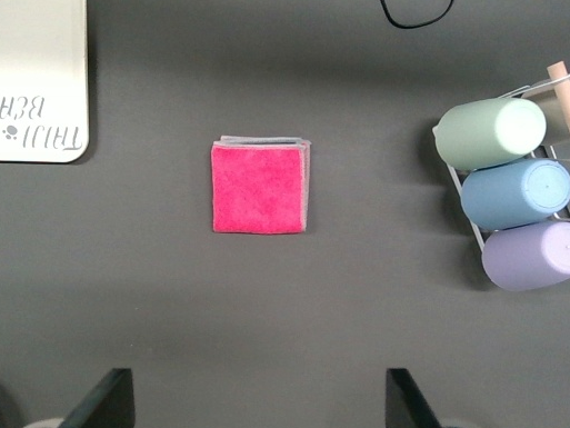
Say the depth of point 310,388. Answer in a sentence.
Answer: The distance between the lens and point 310,388 is 58.4cm.
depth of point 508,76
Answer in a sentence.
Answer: The camera depth at point 508,76 is 55.9cm.
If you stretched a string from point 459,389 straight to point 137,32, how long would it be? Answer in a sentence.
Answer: In the real scene, point 459,389 and point 137,32 are separated by 64.2cm, point to point.
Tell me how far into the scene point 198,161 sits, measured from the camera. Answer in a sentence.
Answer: In camera coordinates, point 198,161 has a depth of 56.4cm.
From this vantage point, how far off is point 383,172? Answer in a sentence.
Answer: From where the picture was taken, point 383,172 is about 56.5cm away.
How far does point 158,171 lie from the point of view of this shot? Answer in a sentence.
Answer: From where the picture was taken, point 158,171 is about 56.5cm away.
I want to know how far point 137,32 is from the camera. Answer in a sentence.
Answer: The distance between the lens and point 137,32 is 55.5cm.
